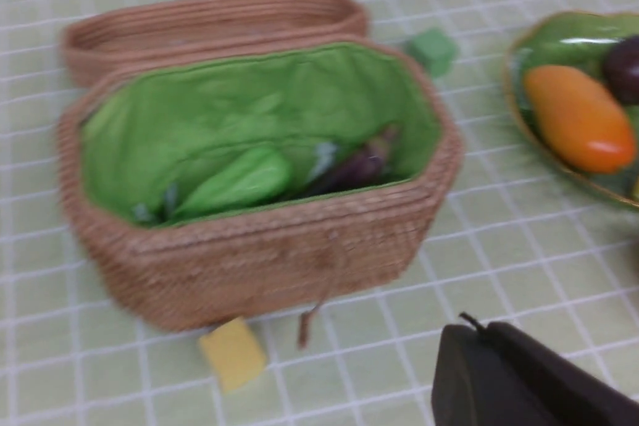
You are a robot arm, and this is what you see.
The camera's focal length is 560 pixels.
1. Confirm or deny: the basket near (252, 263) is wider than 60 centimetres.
nope
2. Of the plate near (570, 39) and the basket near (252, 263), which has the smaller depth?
The basket is in front.
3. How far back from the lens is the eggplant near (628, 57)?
I'd estimate 50.3 centimetres.
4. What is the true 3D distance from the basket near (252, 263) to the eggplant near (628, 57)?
Around 41.2 centimetres.
